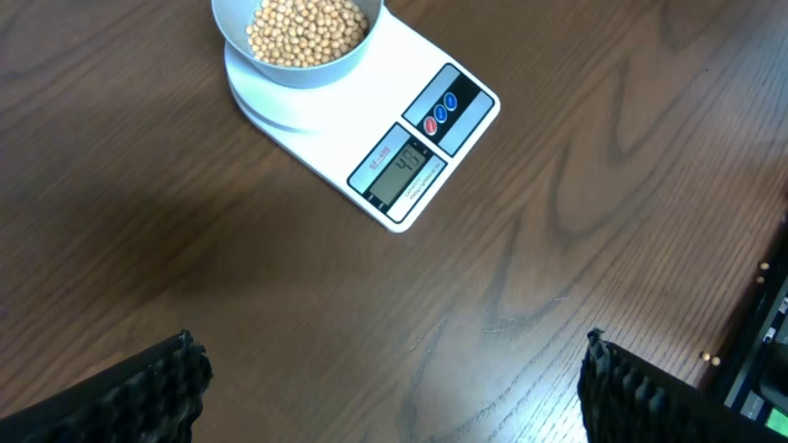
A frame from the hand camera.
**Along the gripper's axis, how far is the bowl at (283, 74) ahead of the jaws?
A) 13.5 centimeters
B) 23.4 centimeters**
B

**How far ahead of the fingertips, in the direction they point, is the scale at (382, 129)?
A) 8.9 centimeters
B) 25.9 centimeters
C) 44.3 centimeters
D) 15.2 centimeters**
B

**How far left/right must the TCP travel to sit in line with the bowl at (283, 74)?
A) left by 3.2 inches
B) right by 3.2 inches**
A

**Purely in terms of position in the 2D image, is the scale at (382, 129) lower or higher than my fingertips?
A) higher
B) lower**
A

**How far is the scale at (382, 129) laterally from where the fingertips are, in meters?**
Left by 0.012 meters

